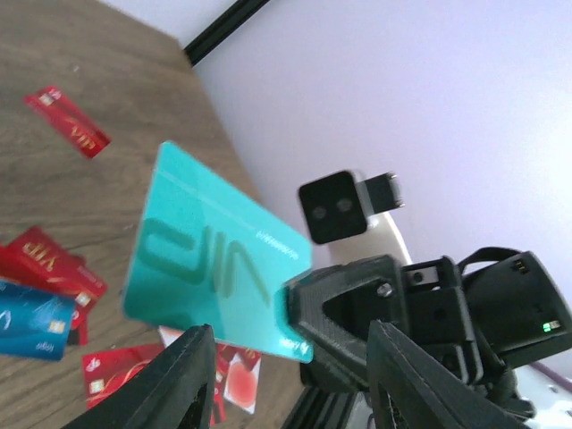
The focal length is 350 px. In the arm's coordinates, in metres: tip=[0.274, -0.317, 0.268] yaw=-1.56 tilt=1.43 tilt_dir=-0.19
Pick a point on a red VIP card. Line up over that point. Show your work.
Red VIP card: pixel (48, 102)
Where the gripper would land: left of the image
Gap right in the image: about -0.114 m, after correcting for the viewing angle (in raw pixels, the point is right of the landing spot)
Gap up in the image: about 0.330 m
Image right, in the arm's axes = (cos(yaw), sin(yaw)) = (cos(-1.56), sin(-1.56)) = (0.011, -1.000)
Image up, in the arm's axes = (-sin(yaw), cos(yaw)) = (1.000, 0.011)
Move = gap right * image right + gap up * image up = -0.114 * (0.011, -1.000) + 0.330 * (1.000, 0.011) = (0.329, 0.118) m
Goal = tip + move = (0.274, -0.317) + (0.329, 0.118) = (0.603, -0.199) m
Distance to move = sqrt(0.329^2 + 0.118^2) = 0.350 m
Lined up before moving (within 0.02 m)? 0.350 >= 0.02, so no
